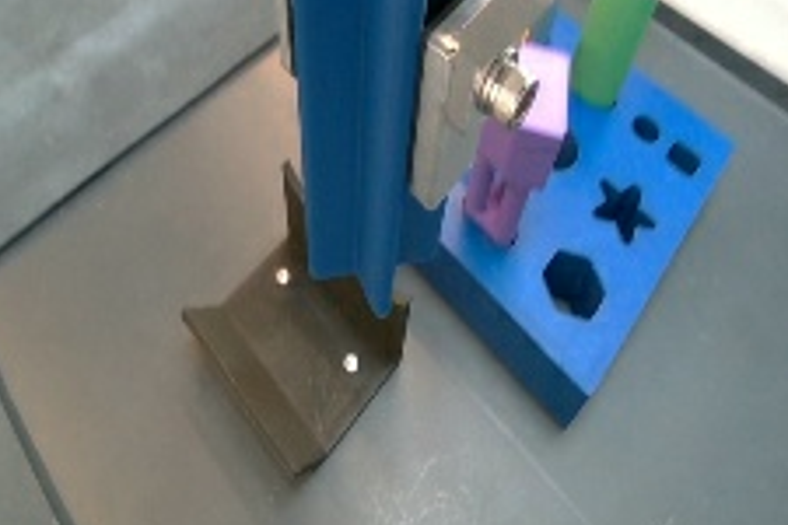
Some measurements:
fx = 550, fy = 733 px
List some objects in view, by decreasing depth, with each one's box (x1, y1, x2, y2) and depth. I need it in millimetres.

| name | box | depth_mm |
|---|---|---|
| black metal bracket | [182, 164, 410, 476] | 402 |
| purple plastic peg | [466, 42, 571, 248] | 337 |

